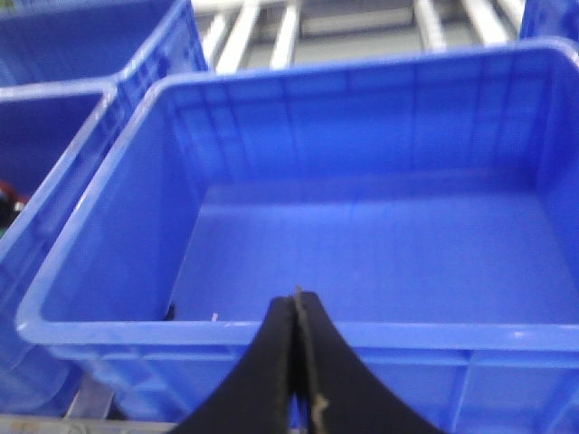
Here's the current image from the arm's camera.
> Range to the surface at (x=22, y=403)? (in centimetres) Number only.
38.9
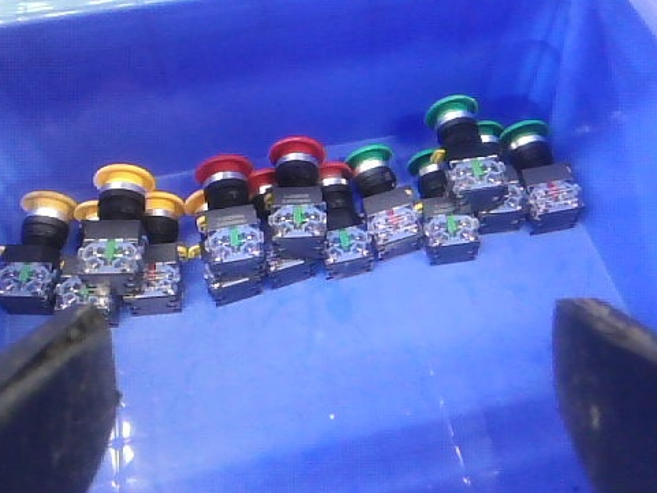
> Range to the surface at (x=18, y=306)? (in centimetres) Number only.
43.2
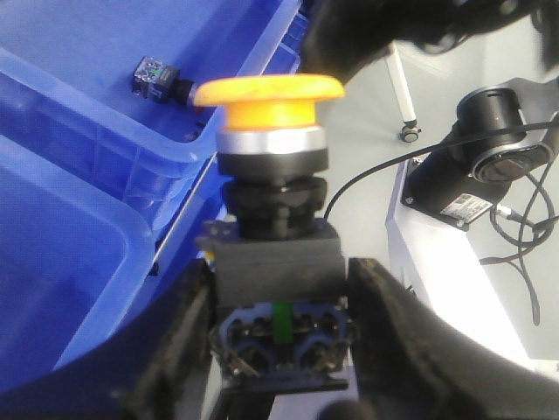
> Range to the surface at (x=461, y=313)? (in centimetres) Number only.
45.9
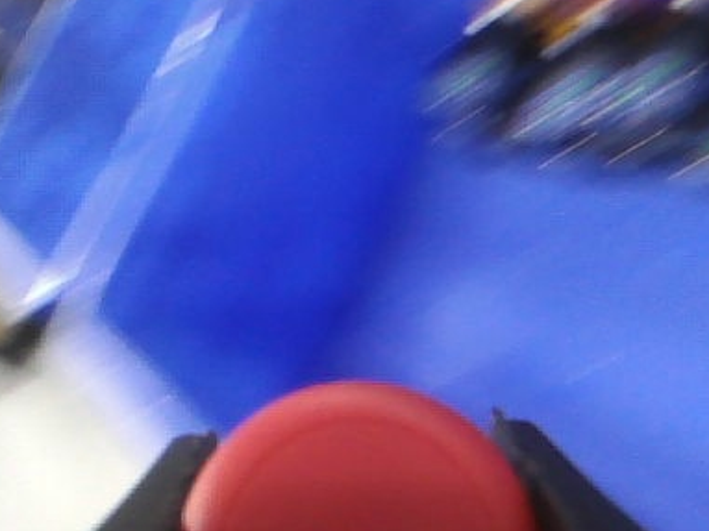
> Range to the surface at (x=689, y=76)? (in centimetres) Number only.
38.3
